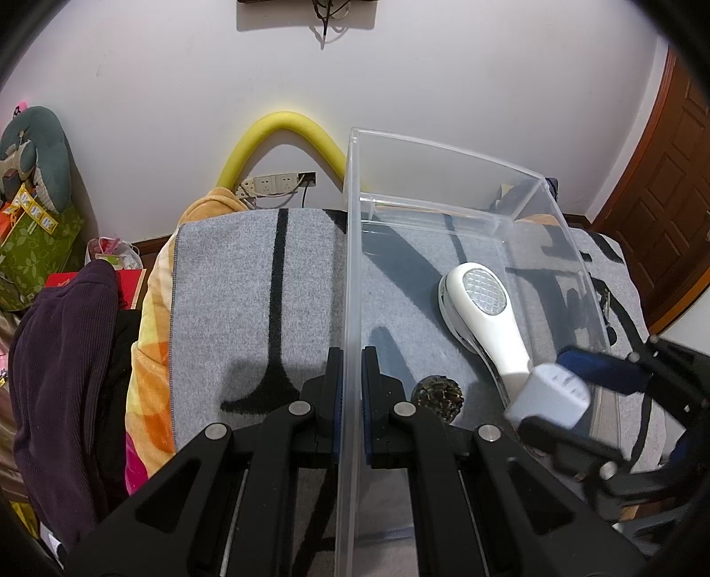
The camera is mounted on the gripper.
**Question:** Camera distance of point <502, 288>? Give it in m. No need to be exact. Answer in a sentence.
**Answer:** Point <502, 288> lies at roughly 0.15 metres from the camera.

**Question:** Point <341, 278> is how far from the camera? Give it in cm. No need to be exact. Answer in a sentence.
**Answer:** The distance from the camera to point <341, 278> is 19 centimetres.

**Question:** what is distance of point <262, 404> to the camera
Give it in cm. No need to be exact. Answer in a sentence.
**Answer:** In camera coordinates, point <262, 404> has a depth of 14 centimetres.

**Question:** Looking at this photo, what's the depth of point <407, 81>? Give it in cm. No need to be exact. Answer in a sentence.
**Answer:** Along the camera's viewing axis, point <407, 81> is 73 centimetres out.

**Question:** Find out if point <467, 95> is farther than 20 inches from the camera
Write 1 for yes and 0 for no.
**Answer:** 1

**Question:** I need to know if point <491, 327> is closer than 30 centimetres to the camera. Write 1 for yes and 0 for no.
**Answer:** 1

